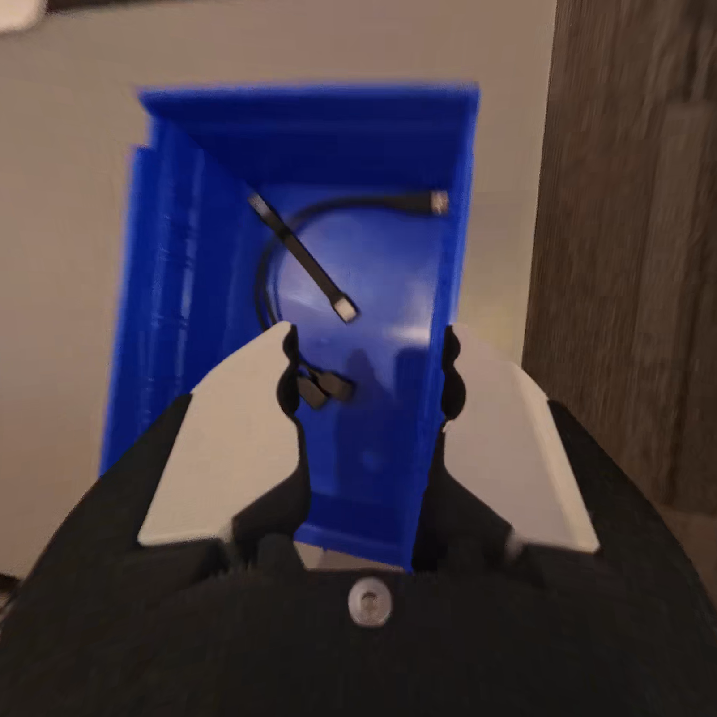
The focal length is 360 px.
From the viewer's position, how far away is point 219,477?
7.1 cm

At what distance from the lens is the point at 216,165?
11.60 inches

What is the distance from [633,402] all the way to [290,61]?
3.417 ft

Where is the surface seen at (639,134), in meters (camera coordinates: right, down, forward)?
(0.720, -0.572, 0.882)

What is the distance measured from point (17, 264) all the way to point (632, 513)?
0.535m

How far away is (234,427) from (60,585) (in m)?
0.036

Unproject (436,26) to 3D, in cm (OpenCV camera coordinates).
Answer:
(6.3, -26.9, 28.5)

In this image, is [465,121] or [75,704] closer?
[75,704]

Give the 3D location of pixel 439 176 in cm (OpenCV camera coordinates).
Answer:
(6.1, -13.6, 26.4)

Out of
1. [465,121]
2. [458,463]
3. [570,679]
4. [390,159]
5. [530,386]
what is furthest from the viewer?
[390,159]

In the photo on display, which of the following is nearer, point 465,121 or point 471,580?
point 471,580

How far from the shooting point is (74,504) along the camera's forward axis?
38.0 cm

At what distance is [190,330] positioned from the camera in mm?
293

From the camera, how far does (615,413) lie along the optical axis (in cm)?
91.6

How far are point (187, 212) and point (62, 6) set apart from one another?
305mm

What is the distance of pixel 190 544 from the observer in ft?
0.201

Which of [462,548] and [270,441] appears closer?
[462,548]

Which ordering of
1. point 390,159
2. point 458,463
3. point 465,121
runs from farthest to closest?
point 390,159
point 465,121
point 458,463

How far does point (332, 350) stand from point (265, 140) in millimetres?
164

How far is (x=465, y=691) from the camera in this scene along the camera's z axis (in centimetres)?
4.2

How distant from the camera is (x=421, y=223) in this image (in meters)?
0.293

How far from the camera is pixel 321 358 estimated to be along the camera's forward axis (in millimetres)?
316
